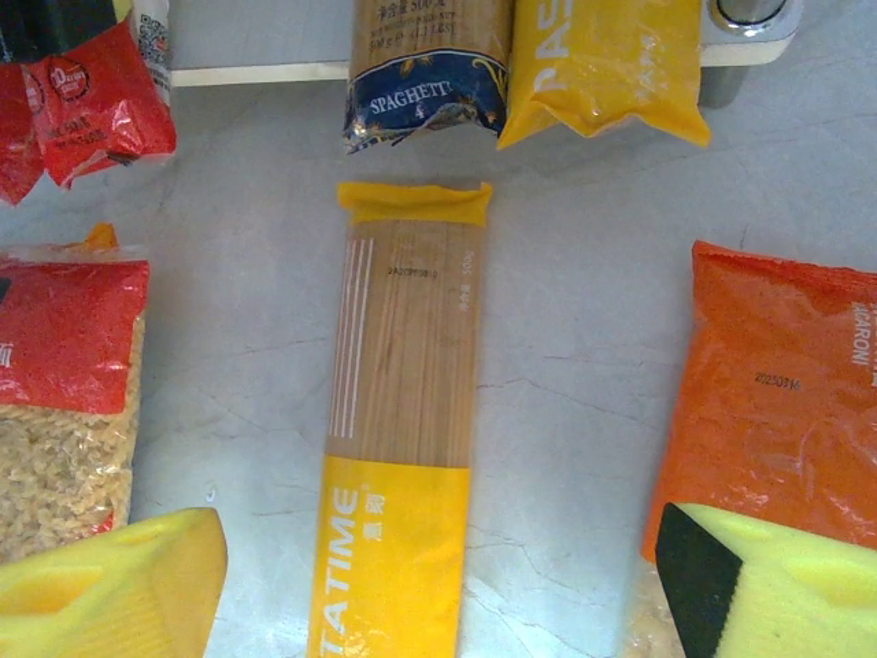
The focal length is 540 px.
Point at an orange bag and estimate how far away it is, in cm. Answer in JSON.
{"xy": [781, 384], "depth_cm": 21.9}
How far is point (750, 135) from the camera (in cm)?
27.9
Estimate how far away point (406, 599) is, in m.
0.265
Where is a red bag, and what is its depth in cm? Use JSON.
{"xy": [69, 343], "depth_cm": 29.0}
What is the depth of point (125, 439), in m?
0.309
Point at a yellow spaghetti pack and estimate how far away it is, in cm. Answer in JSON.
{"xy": [399, 453], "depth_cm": 27.8}
